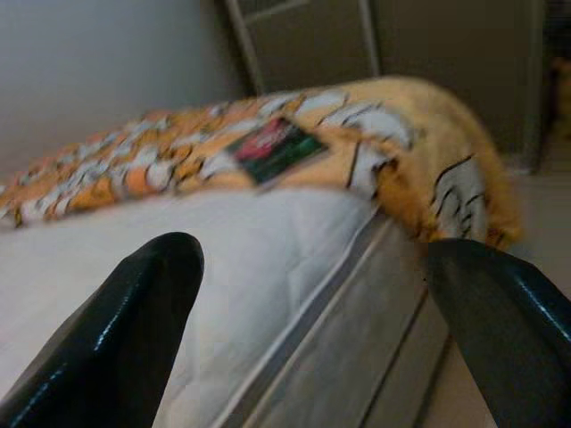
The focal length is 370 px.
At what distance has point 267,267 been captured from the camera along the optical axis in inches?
17.81

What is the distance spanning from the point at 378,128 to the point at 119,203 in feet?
1.654

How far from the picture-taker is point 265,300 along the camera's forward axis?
41.9cm

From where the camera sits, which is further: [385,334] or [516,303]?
[385,334]

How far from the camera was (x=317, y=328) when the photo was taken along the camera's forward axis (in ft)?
1.399

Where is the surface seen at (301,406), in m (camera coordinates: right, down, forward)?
(0.012, 0.212, 0.402)

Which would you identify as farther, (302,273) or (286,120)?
(286,120)

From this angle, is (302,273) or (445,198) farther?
(445,198)

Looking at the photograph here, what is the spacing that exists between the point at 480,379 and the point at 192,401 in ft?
1.054

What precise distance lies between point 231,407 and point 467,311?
322mm

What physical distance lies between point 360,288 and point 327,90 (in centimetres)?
57.1

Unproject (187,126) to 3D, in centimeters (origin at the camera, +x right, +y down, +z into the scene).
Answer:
(-28.5, -24.5, 101.2)

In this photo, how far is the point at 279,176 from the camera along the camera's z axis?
57.4cm

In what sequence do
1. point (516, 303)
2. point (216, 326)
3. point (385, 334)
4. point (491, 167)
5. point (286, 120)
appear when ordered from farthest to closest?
point (491, 167), point (286, 120), point (385, 334), point (216, 326), point (516, 303)

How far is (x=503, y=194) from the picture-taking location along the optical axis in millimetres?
883

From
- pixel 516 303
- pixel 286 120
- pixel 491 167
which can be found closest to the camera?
pixel 516 303

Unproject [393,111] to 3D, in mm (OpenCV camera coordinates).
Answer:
(180, -180, 635)

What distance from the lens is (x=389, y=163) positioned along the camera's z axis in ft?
1.831

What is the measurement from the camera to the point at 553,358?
5.8 centimetres

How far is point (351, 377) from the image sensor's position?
483 millimetres

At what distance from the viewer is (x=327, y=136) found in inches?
24.51

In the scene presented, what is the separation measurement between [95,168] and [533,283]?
1.042m

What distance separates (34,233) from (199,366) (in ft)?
1.896
